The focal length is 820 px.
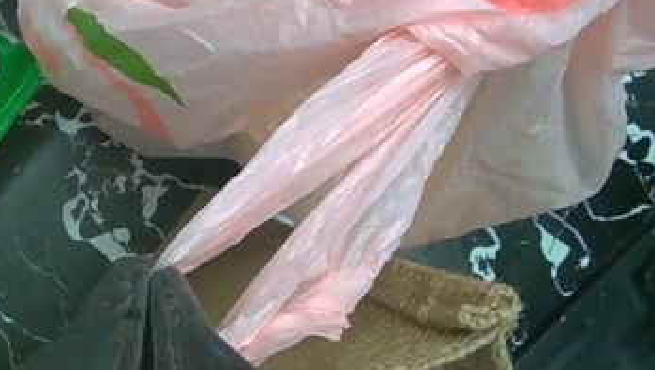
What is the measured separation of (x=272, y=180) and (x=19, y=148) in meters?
0.258

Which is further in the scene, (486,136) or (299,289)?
(486,136)

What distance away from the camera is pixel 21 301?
1.224 feet

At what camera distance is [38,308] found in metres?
0.376

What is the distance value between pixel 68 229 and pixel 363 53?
0.257m

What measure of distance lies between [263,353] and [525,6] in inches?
3.33

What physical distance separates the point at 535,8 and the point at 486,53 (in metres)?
0.013

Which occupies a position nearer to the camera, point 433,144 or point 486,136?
point 433,144

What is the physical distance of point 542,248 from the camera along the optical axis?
1.553 ft

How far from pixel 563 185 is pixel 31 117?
0.832 ft

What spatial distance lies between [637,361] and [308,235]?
0.386 meters

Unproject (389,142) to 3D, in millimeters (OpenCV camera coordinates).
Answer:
(11, -8, 165)

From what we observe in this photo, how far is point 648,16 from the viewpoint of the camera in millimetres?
192

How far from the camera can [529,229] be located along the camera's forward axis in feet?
1.547

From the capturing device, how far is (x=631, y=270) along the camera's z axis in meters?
0.494

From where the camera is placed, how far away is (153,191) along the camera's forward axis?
0.397 meters

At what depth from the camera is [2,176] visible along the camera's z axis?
371mm

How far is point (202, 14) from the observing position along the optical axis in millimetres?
186

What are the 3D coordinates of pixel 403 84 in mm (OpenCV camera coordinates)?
(14, -20, 165)

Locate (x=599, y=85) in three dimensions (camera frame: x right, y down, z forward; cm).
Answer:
(6.1, -2.3, 20.6)
